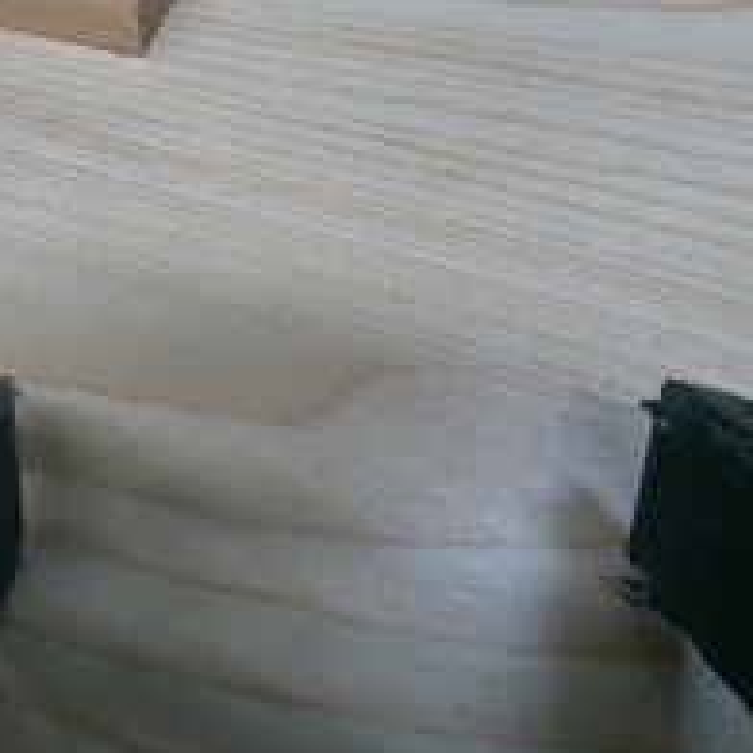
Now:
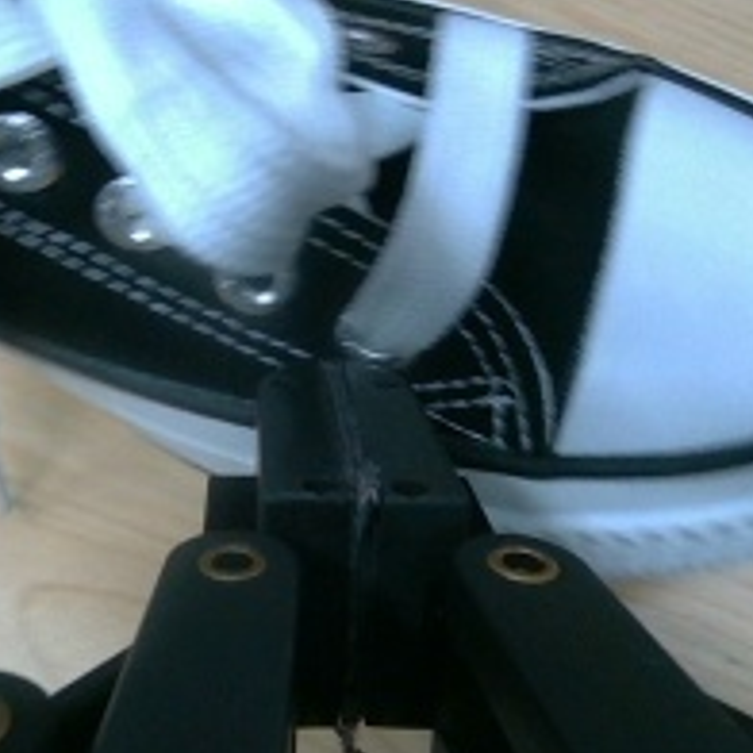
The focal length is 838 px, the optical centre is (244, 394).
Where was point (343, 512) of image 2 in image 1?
moved
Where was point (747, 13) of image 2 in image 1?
[322, 108]
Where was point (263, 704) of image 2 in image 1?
on the gripper
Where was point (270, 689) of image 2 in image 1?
on the gripper
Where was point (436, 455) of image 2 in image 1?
on the gripper
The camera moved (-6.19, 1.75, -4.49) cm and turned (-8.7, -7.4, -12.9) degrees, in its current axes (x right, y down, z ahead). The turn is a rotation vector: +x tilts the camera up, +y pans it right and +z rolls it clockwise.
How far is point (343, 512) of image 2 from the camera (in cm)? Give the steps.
Match in image 1: it moved, so can't triangulate
Estimated depth ≈ 7.8 cm
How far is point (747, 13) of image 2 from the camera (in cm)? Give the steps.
Match in image 1: (322, 108)
Lens distortion: small
With the camera's turn undone = (322, 108) rotated by (8.7, 7.4, 12.9) degrees = (525, -12)
Shift in x = 525 - 747 = -222 px
Pixels from centre = 525 - 244 = 281 px
Depth = (focal length × move right - pixels from centre × move ahead) / shift = (838 × (-6.19) - 281 × (-4.49)) / (-222) = (-5187.22 - (-1261.69)) / (-222) = -3925.53 / (-222) = 17.7 cm
